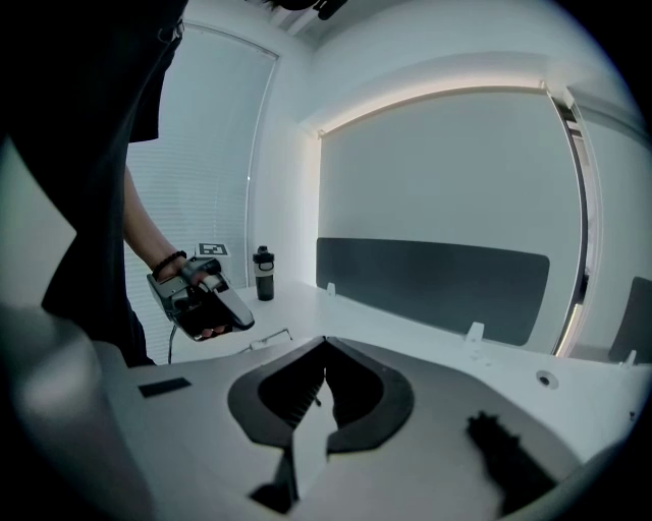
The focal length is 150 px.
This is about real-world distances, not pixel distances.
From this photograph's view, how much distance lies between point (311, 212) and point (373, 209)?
1.338 ft

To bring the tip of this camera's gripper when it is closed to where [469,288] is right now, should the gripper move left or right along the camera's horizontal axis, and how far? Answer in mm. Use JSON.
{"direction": "right", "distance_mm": 367}

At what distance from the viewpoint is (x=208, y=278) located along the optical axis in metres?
0.212

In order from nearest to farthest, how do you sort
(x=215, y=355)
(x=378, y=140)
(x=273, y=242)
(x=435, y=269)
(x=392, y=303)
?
(x=215, y=355) < (x=435, y=269) < (x=392, y=303) < (x=378, y=140) < (x=273, y=242)

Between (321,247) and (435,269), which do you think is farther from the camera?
(321,247)

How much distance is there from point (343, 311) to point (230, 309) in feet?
1.276

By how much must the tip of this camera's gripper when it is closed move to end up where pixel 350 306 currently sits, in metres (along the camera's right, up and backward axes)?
(0.094, -0.124, -0.445)

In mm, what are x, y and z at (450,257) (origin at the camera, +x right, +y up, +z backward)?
(318, 3, -335)

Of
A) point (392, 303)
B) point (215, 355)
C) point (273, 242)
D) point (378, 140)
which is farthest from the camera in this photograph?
point (273, 242)

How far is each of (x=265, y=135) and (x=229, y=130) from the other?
191 millimetres

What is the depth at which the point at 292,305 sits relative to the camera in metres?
0.553

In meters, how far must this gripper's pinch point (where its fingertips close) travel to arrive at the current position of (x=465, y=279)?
0.412

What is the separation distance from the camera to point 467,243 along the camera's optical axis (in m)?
0.410

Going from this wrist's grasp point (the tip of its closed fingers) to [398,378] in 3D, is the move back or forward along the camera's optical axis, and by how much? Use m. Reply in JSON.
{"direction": "back", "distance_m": 0.053}

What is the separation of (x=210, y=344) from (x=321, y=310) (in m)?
0.351

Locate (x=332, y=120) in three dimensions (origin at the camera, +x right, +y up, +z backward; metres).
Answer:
(0.032, 0.840, -0.746)

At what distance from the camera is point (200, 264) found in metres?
0.204

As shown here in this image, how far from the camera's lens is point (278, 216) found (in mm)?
807

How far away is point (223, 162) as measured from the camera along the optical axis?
0.584m

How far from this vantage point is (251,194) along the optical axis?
2.277ft

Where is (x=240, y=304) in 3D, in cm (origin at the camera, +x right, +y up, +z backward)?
(-13.1, -7.0, -21.1)

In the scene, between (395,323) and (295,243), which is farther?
(295,243)

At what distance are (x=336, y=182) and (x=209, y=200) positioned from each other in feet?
2.174

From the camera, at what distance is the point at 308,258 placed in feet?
3.181

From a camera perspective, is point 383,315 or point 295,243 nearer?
point 383,315

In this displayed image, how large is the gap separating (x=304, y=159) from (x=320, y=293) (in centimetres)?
79.0

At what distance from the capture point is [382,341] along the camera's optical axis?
35.0cm
